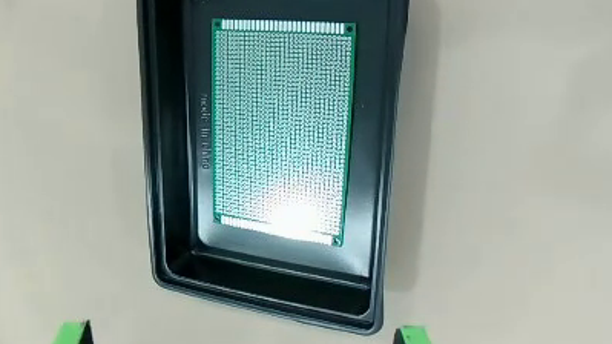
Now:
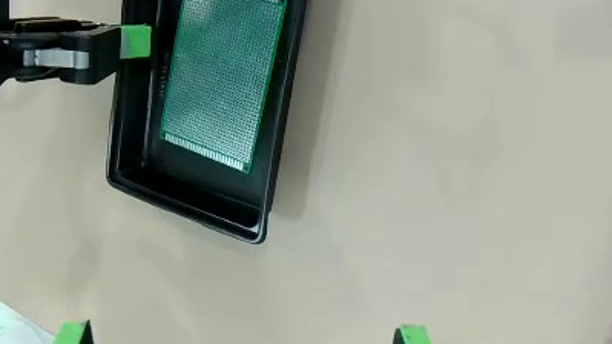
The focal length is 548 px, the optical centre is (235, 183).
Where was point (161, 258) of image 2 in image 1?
[191, 343]
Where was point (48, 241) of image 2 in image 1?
[29, 317]
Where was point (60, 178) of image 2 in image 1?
[40, 249]
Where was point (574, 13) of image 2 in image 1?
out of view
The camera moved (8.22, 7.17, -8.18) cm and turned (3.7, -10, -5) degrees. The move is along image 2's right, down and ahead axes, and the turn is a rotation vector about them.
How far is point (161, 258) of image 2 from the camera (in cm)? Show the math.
In image 1: (191, 343)
Lens distortion: small
Without the rotation = (191, 343) rotated by (-3.7, 10, 5) degrees = (271, 382)
Disparity in y = 382 - 258 = 124 px
Pixels from centre = 382 - 183 = 199 px
Depth = (focal length × move down - pixels from centre × move ahead) / disparity = (548 × 7.17 - 199 × (-8.18)) / 124 = (3929.16 - (-1627.82)) / 124 = 5556.98 / 124 = 44.8 cm
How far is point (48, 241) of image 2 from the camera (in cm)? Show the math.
In image 1: (29, 317)
Lens distortion: too large to triangulate
Depth ≈ 53.8 cm
